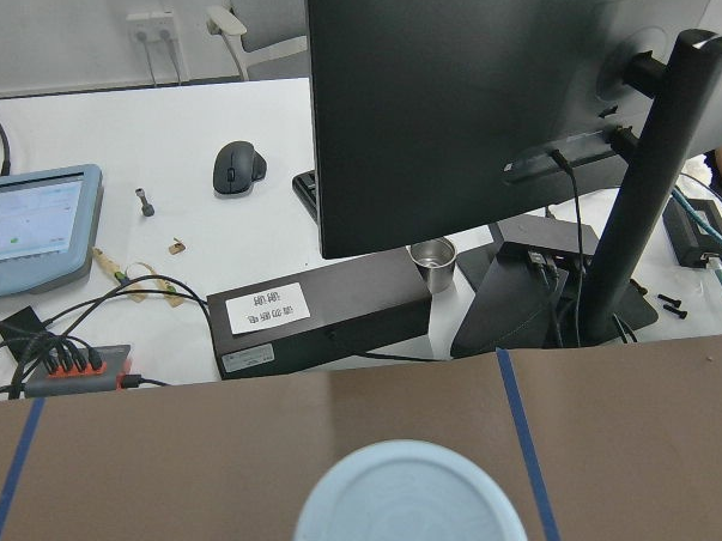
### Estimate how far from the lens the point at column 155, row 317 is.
approx. 65.3 centimetres

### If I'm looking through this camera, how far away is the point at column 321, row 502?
approx. 18.6 centimetres

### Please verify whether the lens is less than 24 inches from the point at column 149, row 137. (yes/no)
no

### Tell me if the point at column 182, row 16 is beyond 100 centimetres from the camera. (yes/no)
yes

